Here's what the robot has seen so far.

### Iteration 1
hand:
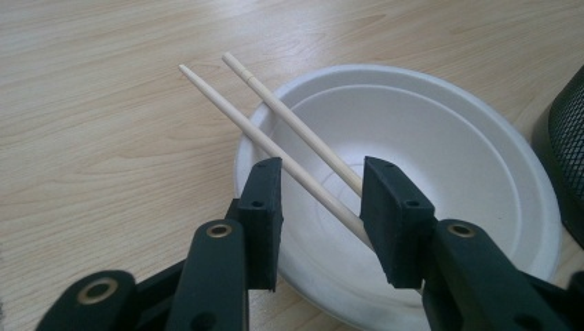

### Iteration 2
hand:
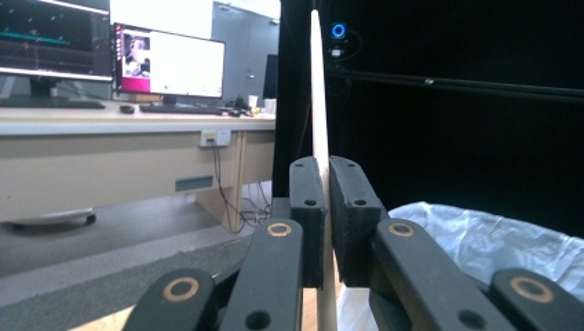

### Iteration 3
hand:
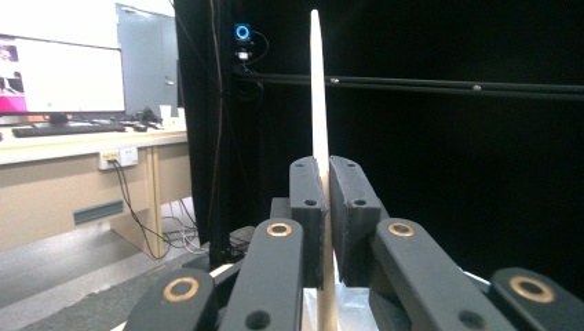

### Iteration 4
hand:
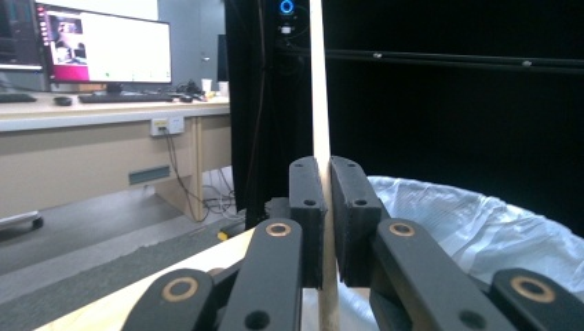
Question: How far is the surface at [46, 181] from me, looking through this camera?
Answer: Around 122.9 centimetres.

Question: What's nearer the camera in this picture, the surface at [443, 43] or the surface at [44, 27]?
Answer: The surface at [443, 43].

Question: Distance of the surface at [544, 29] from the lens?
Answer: Around 85.6 centimetres.

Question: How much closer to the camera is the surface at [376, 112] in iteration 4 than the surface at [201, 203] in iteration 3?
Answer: 28.4 centimetres.

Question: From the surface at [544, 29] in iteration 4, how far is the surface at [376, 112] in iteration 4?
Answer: Around 58.5 centimetres.

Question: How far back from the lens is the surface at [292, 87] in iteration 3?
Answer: Around 136.4 centimetres.

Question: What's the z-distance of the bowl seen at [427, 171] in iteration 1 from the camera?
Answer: Around 17.2 centimetres.

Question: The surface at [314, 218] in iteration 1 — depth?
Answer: Around 16.1 centimetres.

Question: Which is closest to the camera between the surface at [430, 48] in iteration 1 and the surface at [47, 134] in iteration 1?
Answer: The surface at [47, 134] in iteration 1.

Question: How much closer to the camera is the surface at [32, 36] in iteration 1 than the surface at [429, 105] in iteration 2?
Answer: 97.6 centimetres.

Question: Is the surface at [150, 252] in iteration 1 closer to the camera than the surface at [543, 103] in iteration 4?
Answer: Yep.

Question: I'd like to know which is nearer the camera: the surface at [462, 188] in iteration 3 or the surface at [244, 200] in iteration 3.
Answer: The surface at [462, 188] in iteration 3.

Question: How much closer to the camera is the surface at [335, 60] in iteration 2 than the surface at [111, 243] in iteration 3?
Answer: 30.6 centimetres.

